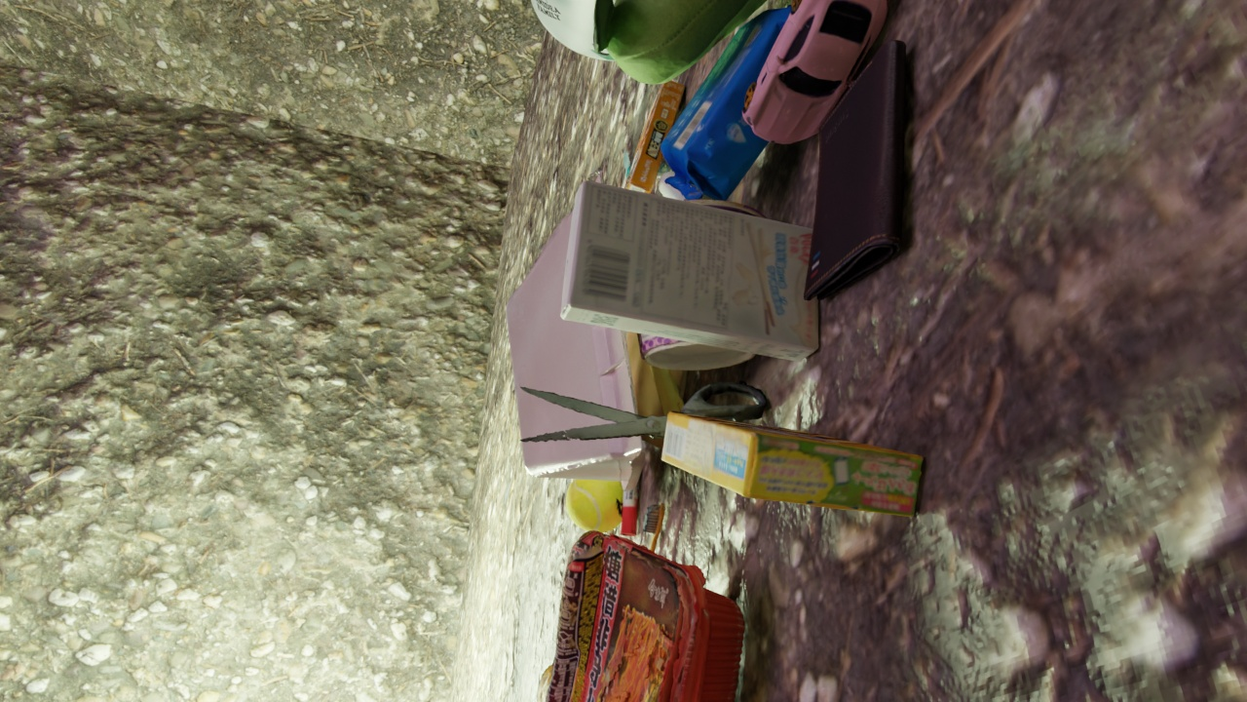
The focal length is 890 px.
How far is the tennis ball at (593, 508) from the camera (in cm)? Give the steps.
Edges: (564, 505), (621, 505)
Actual size: about 5.8 cm
Apparent size = 621 - 564 = 57 px
Distance = focal length * actual size / apparent size = 890 * 5.8 / 57 = 90.6 cm
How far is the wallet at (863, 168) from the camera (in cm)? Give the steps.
Edges: (876, 52), (855, 282)
Actual size: about 13.2 cm
Apparent size = sqrt((876 - 855)^2 + (282 - 52)^2) = 231 px
Distance = focal length * actual size / apparent size = 890 * 13.2 / 231 = 50.9 cm
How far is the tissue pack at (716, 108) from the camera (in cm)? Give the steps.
Edges: (790, 9), (670, 187)
Actual size: about 15.2 cm
Apparent size = sqrt((790 - 670)^2 + (187 - 9)^2) = 215 px
Distance = focal length * actual size / apparent size = 890 * 15.2 / 215 = 62.9 cm
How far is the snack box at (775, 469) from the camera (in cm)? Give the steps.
Edges: (661, 446), (918, 488)
Actual size: about 13.7 cm
Apparent size = sqrt((918 - 661)^2 + (488 - 446)^2) = 260 px
Distance = focal length * actual size / apparent size = 890 * 13.7 / 260 = 46.9 cm
